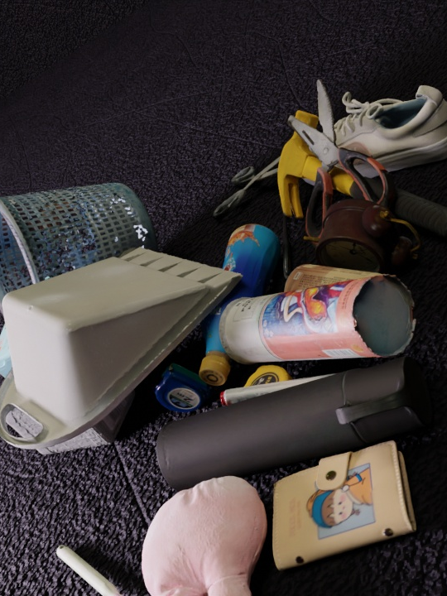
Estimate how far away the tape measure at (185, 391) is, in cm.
80.8
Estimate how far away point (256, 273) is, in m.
0.824
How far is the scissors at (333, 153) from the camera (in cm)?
87.4
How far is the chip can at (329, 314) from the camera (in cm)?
70.6
